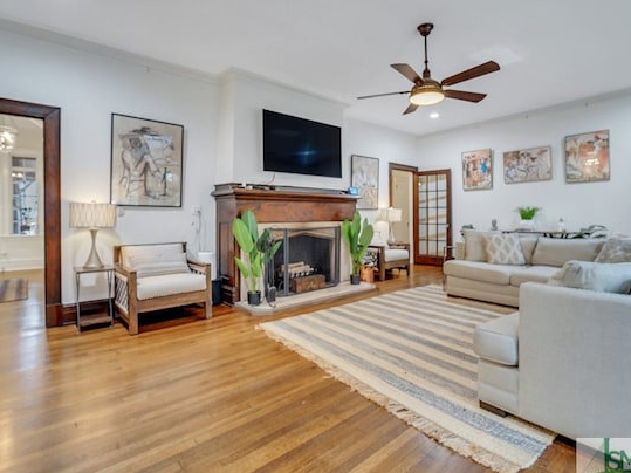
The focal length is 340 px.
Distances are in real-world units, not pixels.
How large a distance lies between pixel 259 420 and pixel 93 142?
11.4 feet

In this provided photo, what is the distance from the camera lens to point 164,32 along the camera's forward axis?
346 cm

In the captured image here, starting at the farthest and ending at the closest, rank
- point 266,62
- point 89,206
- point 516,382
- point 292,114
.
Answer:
point 292,114
point 266,62
point 89,206
point 516,382

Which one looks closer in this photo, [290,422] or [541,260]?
[290,422]

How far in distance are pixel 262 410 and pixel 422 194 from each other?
6.64m

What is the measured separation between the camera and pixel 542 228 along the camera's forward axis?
5870mm

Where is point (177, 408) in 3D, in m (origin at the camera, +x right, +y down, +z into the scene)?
(-0.81, 1.01, 2.01)

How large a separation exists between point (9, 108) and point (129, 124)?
1.01 meters

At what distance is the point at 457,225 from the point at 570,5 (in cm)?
461

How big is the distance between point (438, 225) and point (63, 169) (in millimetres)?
6623

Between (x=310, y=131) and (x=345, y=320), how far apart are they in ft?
9.57

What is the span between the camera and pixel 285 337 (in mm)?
3124

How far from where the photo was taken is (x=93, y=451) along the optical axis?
1631 mm

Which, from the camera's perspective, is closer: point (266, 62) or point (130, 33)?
point (130, 33)

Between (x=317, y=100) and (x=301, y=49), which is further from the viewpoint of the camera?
(x=317, y=100)

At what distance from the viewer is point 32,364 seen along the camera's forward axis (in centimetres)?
260

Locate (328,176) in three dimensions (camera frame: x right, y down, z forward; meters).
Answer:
(0.21, -0.96, 5.38)

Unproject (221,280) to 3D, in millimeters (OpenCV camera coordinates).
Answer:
(-1232, 581, 4499)

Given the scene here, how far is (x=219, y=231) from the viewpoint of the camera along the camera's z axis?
4614 millimetres

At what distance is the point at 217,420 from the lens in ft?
6.14

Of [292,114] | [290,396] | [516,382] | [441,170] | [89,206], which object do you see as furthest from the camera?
[441,170]

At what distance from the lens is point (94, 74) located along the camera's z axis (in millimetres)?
3743

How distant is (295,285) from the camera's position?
4733mm
